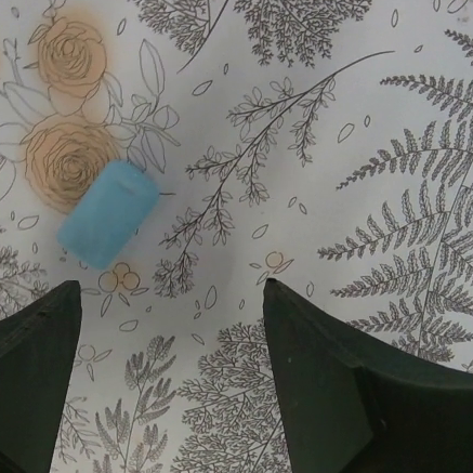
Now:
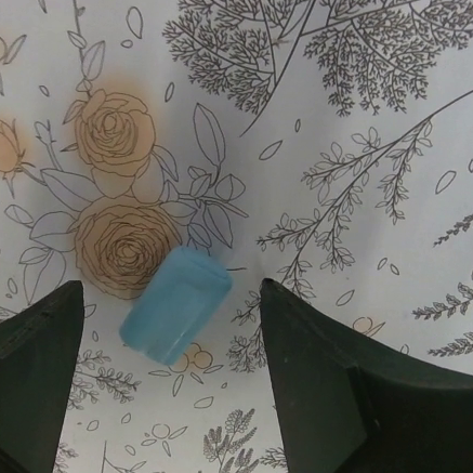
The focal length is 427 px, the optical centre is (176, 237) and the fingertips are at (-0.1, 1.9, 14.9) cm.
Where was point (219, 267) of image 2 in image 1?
[148, 180]
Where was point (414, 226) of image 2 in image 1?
[319, 170]
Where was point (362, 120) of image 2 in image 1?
[278, 70]
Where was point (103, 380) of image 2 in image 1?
[37, 294]
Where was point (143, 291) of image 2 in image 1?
[81, 198]
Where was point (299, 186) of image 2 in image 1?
[224, 123]
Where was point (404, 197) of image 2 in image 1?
[311, 142]
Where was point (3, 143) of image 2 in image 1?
out of view
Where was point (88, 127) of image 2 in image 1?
[49, 49]
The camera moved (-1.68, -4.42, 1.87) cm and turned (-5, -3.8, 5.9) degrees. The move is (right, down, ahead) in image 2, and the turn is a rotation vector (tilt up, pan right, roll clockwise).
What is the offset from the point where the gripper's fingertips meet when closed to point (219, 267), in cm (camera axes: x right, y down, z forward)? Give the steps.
Same point in image 1: (148, 180)
Lens distortion: small
With the camera's turn undone = (148, 180) rotated by (5, 3.8, -5.9) degrees = (168, 144)
Disparity in y = 144 - 267 = -123 px
Pixels from centre = 144 - 237 = -93 px
Depth = (focal length * move down - pixels from centre * move ahead) / disparity = (427 * (-4.42) - (-93) * 1.87) / (-123) = (-1887.34 - (-173.91)) / (-123) = -1713.43 / (-123) = 13.9 cm
Right of the camera = (x - centre x) * depth / focal length = (219 - 176) * 13.9 / 427 = 1.4 cm
Down from the camera = (y - centre y) * depth / focal length = (267 - 237) * 13.9 / 427 = 1.0 cm
Offset = (right, down, depth) - fingertips = (1.4, 1.0, 13.9) - (-0.1, 1.9, 14.9) = (1.5, -0.9, -1.0) cm
Would closing now pinch that exact spot? maybe
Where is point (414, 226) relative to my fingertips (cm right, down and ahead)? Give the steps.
Same point in image 1: (319, 170)
Lens distortion: small
With the camera's turn undone = (319, 170) rotated by (5, 3.8, -5.9) degrees = (344, 112)
Disparity in y = 112 - 226 = -114 px
Pixels from centre = 112 - 237 = -125 px
Depth = (focal length * move down - pixels from centre * move ahead) / disparity = (427 * (-4.42) - (-125) * 1.87) / (-114) = (-1887.34 - (-233.75)) / (-114) = -1653.59 / (-114) = 14.5 cm
Right of the camera = (x - centre x) * depth / focal length = (414 - 176) * 14.5 / 427 = 8.1 cm
Down from the camera = (y - centre y) * depth / focal length = (226 - 237) * 14.5 / 427 = -0.4 cm
Offset = (right, down, depth) - fingertips = (8.1, -0.4, 14.5) - (-0.1, 1.9, 14.9) = (8.2, -2.3, -0.4) cm
Would closing now pinch that exact spot? no
